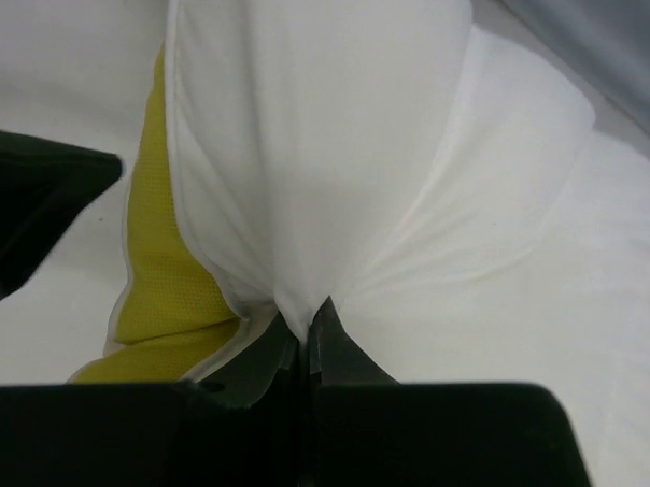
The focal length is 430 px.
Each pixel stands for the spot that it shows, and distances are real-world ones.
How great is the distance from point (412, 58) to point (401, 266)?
12.9 centimetres

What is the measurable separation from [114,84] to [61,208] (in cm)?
14.3

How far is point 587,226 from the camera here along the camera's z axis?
318 mm

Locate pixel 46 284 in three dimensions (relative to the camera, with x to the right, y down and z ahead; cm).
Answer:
(-20.1, 2.9, 30.4)

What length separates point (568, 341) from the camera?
0.324m

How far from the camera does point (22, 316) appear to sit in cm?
30.8

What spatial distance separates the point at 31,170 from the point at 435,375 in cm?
27.1

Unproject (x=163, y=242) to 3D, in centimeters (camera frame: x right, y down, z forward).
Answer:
(-6.1, 0.0, 16.0)

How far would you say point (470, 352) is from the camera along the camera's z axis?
0.311 metres

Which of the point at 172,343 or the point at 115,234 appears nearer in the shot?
the point at 172,343

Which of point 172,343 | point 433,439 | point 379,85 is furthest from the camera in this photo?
point 379,85

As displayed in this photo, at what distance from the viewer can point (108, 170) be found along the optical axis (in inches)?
7.41

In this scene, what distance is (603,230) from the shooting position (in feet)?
1.045

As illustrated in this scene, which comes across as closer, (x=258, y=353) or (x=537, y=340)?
(x=258, y=353)

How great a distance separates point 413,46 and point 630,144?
0.187m

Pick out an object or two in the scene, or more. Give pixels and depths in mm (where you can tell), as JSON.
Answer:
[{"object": "pillow", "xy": [315, 129]}, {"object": "pillowcase", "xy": [610, 53], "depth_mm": 268}]

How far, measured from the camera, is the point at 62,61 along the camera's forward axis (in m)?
0.281

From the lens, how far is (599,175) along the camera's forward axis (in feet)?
1.025
